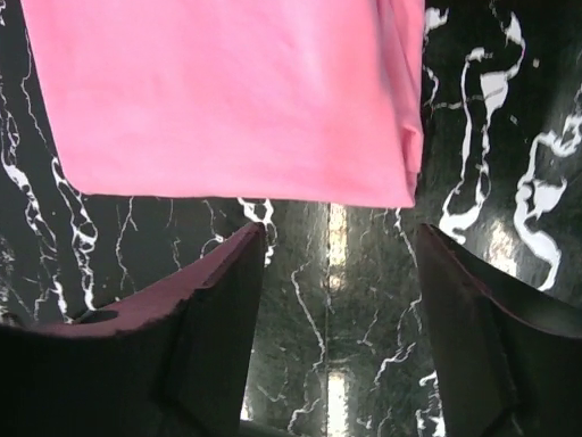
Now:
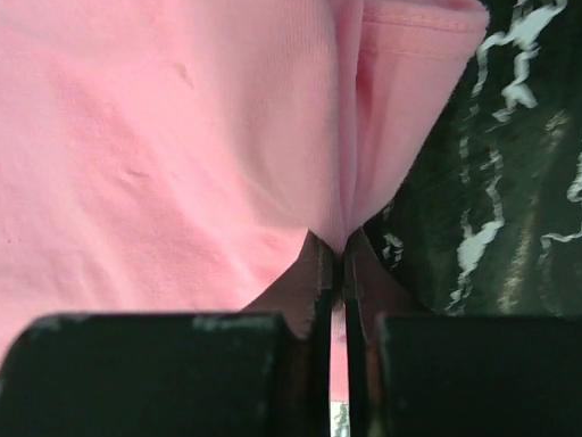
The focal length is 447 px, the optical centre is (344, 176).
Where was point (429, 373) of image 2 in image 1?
on the gripper
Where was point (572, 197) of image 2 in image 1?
out of view
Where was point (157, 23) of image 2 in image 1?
out of view
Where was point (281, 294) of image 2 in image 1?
on the gripper
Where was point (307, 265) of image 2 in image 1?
on the gripper
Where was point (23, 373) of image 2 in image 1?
on the gripper
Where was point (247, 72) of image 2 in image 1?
out of view
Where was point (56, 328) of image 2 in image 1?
on the gripper
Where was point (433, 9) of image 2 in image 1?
out of view
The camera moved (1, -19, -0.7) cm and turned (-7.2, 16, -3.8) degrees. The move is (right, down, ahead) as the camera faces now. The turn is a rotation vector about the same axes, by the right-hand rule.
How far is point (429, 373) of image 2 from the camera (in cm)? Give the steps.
Same point in image 1: it moves with the camera, so can't triangulate
Depth ~ 3.1 cm
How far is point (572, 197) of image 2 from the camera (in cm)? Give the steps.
Same point in image 1: out of view, so can't triangulate
Depth ~ 19.1 cm
